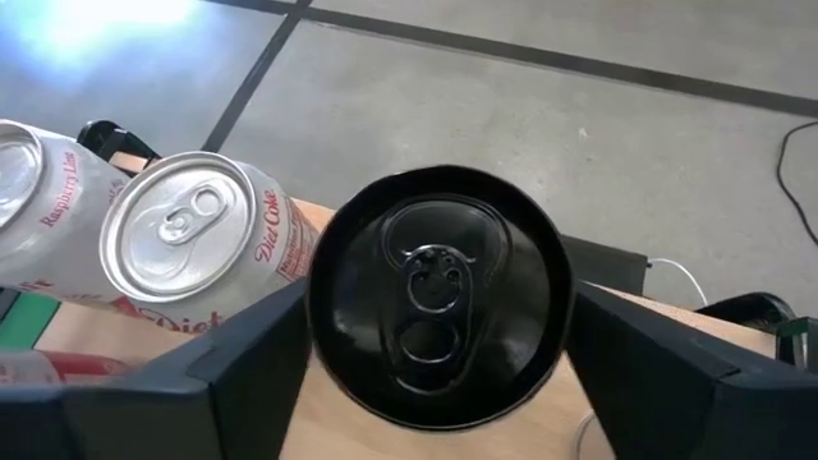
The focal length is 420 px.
<question>To get to the silver diet coke can @ [193, 237], must the tall dark-topped metal can @ [435, 294] move right or left in the picture?</question>
<answer>Left.</answer>
<question>Determine whether a 10 millimeters forward translation of the gripper moves the fingertips beyond the point level with the silver diet coke can @ [193, 237]. Reply YES or NO.</question>
<answer>NO.</answer>
<question>The silver diet coke can @ [193, 237] stays put while the tall dark-topped metal can @ [435, 294] is moved to it. Is that move closer to the camera or farther from the camera?</question>
<answer>Farther.</answer>
<question>Which vertical image direction gets the gripper out of the way of the tall dark-topped metal can @ [435, 294]?</question>
<answer>Down.</answer>
